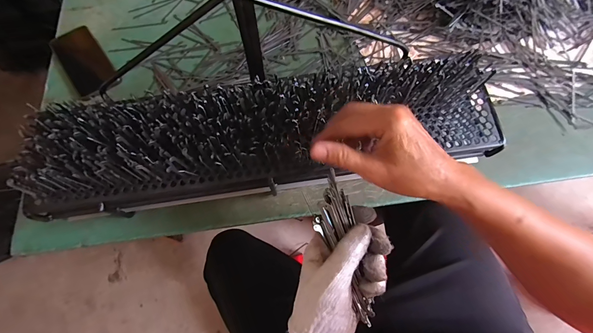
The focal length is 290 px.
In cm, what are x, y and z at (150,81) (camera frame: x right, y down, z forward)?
(-26.5, -15.5, 52.2)

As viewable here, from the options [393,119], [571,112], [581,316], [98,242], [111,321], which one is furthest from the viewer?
[111,321]

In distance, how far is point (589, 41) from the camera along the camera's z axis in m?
0.55

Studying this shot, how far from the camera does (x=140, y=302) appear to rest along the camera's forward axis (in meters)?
0.96

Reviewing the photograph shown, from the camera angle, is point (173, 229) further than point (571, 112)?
No

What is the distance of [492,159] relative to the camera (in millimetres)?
463

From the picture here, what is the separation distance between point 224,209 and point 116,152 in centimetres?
16.8

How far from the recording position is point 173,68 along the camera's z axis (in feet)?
1.75

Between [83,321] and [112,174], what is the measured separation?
89.7 centimetres

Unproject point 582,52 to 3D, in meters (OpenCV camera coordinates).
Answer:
(0.525, -0.210, 0.547)

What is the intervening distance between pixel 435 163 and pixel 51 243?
517mm

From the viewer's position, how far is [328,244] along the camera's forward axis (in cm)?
29.8

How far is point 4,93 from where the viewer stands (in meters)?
1.23

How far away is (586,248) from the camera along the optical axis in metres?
0.25

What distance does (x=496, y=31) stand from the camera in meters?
0.54

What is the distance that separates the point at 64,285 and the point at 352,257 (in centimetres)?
110.5

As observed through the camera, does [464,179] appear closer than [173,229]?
Yes

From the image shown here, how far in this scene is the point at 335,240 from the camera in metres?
0.30

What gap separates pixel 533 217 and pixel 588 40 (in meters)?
0.53

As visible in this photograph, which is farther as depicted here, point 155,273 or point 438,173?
point 155,273

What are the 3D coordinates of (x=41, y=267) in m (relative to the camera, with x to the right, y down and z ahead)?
(-0.863, 0.341, 0.973)

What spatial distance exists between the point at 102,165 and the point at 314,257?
26.4 centimetres

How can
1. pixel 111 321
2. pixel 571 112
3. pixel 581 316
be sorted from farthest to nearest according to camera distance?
pixel 111 321 → pixel 571 112 → pixel 581 316
